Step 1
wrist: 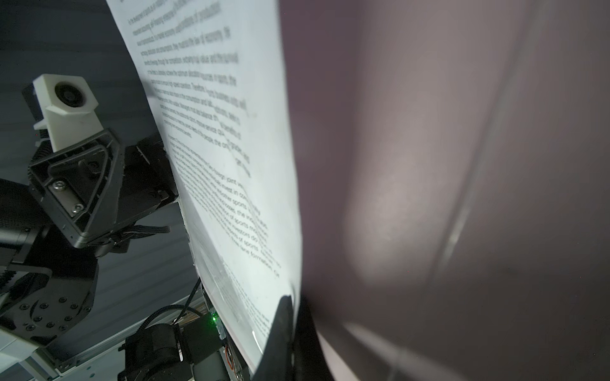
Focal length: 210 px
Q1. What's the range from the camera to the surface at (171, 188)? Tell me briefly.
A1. 0.236 m or so.

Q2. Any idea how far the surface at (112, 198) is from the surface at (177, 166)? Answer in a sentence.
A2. It's about 0.056 m.

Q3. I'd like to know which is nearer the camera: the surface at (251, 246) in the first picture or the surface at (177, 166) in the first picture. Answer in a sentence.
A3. The surface at (251, 246) in the first picture sits closer.

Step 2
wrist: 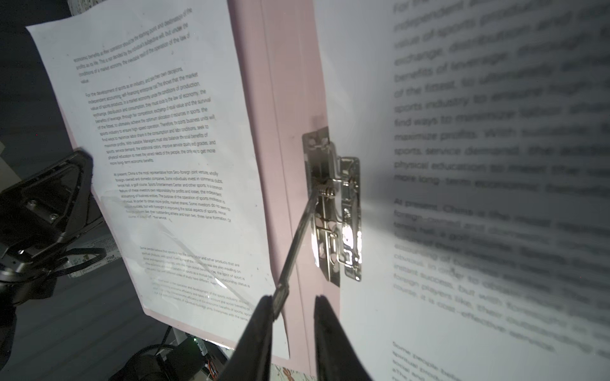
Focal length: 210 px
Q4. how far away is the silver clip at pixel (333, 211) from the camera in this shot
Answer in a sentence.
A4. The depth is 0.120 m.

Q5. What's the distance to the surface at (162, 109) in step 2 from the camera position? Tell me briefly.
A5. Roughly 0.166 m.

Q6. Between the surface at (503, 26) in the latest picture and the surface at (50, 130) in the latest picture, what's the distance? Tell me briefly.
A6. Around 0.697 m, point to point.

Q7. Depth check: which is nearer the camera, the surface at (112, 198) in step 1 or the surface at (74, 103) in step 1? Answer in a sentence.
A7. It looks like the surface at (112, 198) in step 1 is nearer.

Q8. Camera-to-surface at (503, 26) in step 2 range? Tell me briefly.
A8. 0.064 m from the camera.

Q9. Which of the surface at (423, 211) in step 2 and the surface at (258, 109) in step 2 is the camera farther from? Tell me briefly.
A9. The surface at (258, 109) in step 2.

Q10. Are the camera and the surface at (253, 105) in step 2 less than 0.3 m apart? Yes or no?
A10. Yes

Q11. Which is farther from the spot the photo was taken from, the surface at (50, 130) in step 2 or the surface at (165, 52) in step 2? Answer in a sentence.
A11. The surface at (50, 130) in step 2 is further.

